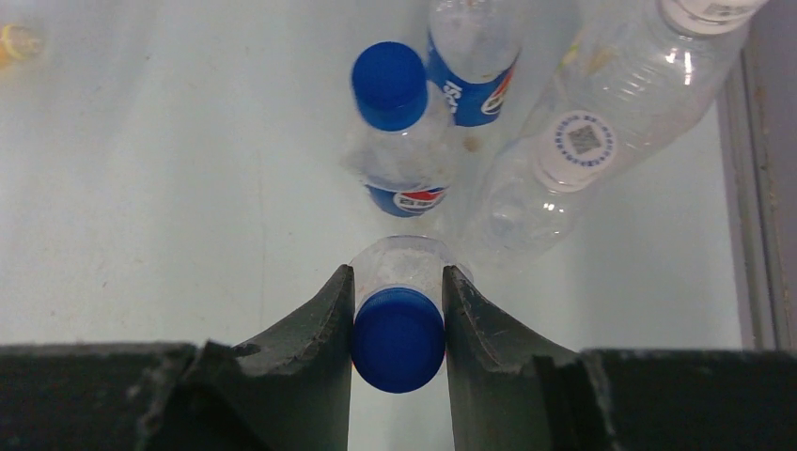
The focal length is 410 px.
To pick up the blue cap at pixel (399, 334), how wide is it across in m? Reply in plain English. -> 0.025 m, roughly.
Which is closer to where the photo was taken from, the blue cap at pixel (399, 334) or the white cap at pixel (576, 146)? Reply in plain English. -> Looks like the blue cap.
